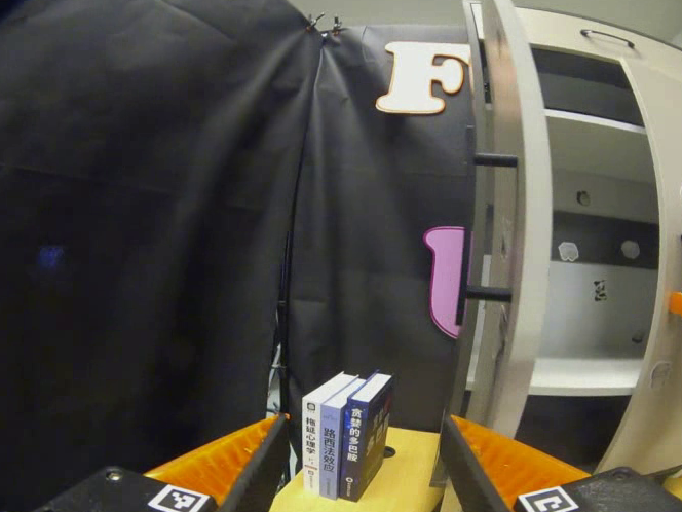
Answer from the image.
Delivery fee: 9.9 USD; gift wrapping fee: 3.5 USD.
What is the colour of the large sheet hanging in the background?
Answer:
Black
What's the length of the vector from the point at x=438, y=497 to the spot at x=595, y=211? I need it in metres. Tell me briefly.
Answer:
Roughly 0.74 m in a straight line.
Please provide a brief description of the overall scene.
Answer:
Three books with Chinese titles stand upright on a yellow surface in front of a dark hanging sheet decorated with large letter shapes. A pale shelving unit with small stickers stands on the right. Parts of a gripper with orange pads and square black-and-white markers are visible along the bottom edge.
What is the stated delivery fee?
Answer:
The stated delivery fee is 9.9 USD.
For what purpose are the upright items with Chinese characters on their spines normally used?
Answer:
Reading
